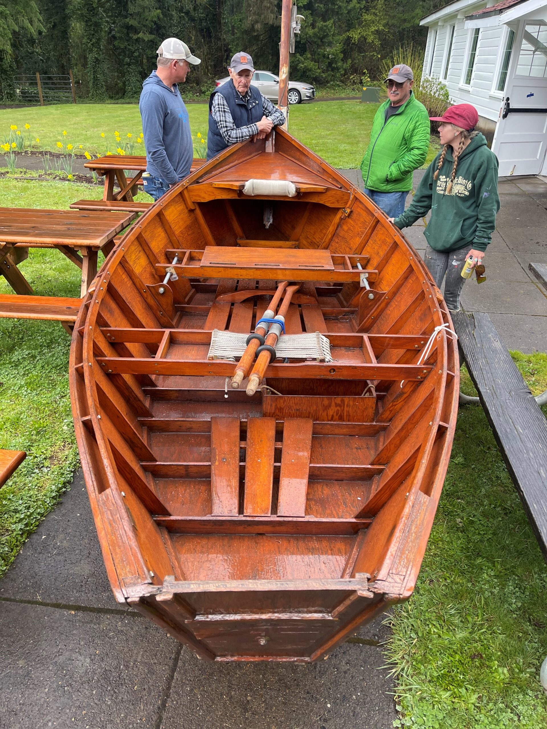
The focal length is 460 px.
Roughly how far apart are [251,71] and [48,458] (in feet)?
12.4

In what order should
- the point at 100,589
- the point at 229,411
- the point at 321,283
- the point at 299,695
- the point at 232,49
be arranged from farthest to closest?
the point at 232,49 > the point at 321,283 > the point at 229,411 > the point at 100,589 > the point at 299,695

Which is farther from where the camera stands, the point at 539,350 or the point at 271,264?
the point at 539,350

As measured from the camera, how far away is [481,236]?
326 cm

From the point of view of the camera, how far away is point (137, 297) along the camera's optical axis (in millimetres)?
3336

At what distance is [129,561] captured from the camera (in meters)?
1.51

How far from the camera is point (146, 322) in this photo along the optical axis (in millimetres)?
3326

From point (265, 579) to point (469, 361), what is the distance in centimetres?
209

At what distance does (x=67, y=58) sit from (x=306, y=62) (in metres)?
13.4

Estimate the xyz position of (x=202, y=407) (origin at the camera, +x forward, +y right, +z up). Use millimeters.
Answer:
(3080, -473, -287)

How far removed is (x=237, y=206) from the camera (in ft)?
15.8

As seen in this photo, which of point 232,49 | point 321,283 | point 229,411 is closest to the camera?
point 229,411

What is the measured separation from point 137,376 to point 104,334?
1.46 feet

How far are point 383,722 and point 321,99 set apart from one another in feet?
86.1

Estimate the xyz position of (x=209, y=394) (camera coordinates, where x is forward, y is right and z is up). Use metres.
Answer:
(3.11, -0.43, -0.20)

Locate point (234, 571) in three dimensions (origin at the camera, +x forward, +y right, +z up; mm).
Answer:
(2162, -181, -973)

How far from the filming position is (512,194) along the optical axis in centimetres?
845

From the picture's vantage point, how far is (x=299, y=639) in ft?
5.82

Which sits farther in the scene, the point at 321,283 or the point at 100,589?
the point at 321,283

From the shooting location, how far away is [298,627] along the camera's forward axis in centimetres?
165

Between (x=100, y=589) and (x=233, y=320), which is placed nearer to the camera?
(x=100, y=589)

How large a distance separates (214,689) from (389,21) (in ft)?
108

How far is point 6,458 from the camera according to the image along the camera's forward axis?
2.35 m
